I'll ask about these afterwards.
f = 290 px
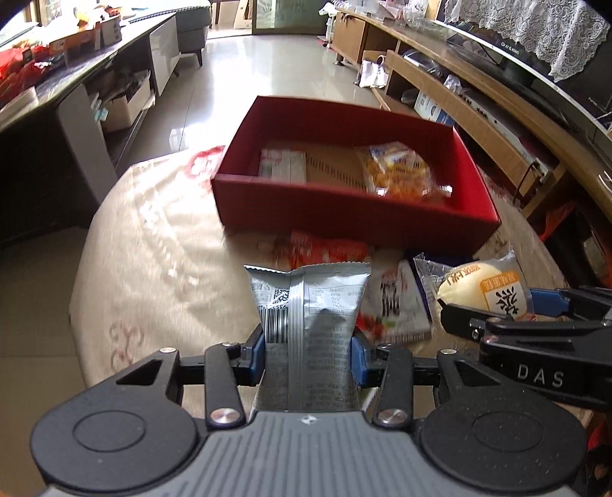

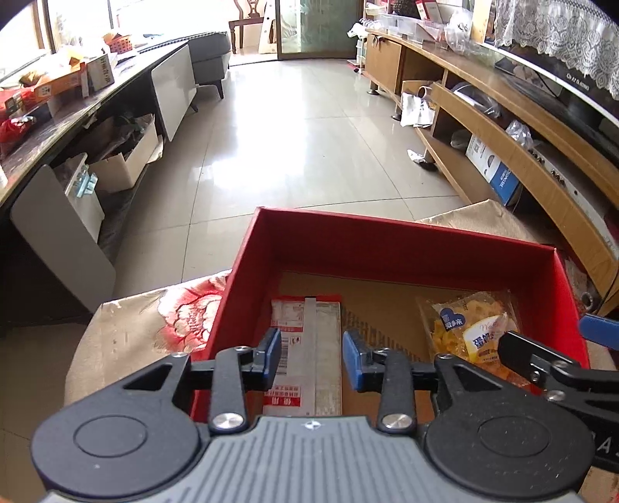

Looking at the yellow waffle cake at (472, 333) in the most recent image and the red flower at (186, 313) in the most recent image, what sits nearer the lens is the yellow waffle cake.
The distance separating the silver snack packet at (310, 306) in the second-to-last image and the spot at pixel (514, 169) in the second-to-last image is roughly 52.4 cm.
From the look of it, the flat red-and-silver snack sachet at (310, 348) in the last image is 21.3 cm from the camera.
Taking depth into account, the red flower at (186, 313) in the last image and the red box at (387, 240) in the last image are 18.6 cm apart.
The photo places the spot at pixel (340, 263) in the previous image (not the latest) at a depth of 15.4 cm.
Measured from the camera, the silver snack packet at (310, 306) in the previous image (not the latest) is 13.6 cm away.
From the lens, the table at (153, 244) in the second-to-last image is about 26.3 cm away.
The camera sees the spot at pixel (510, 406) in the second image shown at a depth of 5.7 cm.
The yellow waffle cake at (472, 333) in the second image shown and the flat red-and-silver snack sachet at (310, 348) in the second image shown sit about 12.4 cm from each other.
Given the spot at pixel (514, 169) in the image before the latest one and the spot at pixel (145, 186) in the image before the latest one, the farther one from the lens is the spot at pixel (514, 169) in the image before the latest one.
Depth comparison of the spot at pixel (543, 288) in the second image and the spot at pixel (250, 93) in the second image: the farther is the spot at pixel (250, 93) in the second image.
